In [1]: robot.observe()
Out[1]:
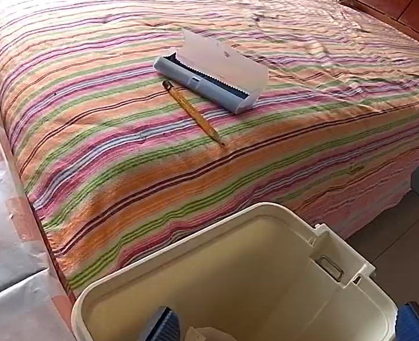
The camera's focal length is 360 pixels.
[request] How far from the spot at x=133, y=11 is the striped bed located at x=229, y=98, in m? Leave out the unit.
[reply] 0.441
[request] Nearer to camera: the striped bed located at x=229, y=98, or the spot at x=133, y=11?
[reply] striped bed located at x=229, y=98
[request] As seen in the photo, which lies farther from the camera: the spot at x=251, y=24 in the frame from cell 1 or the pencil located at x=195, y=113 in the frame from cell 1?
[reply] spot at x=251, y=24 in the frame from cell 1
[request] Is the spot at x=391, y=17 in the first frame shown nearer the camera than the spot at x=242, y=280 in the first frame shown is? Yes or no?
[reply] no
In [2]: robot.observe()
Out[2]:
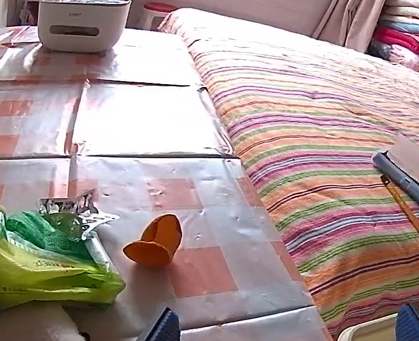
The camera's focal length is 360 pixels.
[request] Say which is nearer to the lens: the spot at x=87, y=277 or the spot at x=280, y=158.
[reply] spot at x=87, y=277
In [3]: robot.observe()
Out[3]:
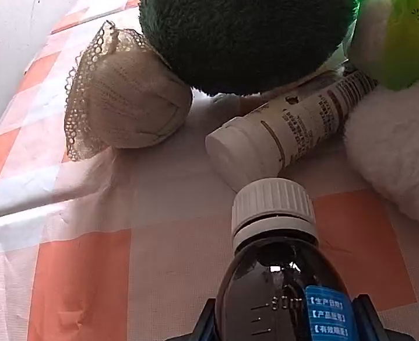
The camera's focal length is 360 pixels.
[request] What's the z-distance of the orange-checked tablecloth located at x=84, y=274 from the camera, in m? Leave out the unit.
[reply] 0.152
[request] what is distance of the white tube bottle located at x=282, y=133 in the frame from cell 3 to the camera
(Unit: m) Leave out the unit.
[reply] 0.142
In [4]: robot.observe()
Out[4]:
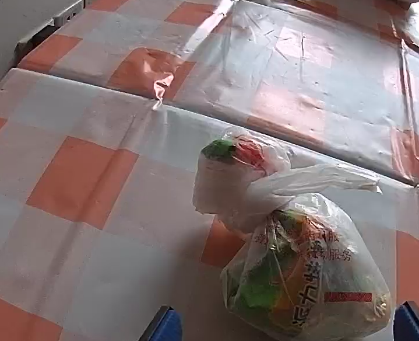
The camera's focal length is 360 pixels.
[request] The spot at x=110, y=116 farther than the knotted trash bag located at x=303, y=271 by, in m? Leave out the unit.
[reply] 0.105
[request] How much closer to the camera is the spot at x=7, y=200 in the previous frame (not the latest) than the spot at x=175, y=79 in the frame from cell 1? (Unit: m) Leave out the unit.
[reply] 0.277
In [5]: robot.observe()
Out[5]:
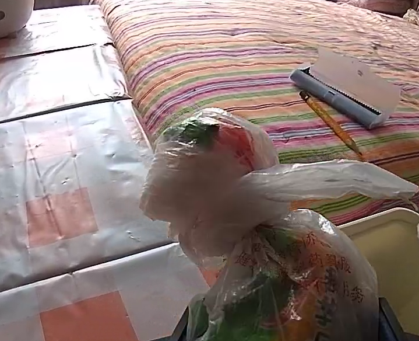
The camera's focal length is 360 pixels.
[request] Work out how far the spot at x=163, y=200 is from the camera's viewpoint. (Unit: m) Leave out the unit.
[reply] 0.115
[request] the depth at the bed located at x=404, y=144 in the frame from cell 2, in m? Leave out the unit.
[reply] 0.545
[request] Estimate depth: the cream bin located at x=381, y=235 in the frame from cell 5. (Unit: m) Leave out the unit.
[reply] 0.294
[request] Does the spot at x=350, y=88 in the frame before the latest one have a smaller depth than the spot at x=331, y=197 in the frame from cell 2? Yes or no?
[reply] yes
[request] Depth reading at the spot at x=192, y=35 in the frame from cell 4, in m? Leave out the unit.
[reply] 0.318
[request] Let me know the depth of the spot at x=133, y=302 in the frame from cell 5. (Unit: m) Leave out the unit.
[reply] 0.211
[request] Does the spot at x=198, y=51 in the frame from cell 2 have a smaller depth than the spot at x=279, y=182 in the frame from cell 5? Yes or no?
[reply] no
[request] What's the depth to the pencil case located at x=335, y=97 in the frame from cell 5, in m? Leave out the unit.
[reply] 0.456
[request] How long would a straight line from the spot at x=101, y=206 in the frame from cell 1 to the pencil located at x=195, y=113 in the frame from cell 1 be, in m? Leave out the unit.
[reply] 0.170
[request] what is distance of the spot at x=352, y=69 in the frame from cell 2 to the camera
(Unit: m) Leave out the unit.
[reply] 1.187
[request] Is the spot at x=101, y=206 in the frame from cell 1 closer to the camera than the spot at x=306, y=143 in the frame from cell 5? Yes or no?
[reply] yes
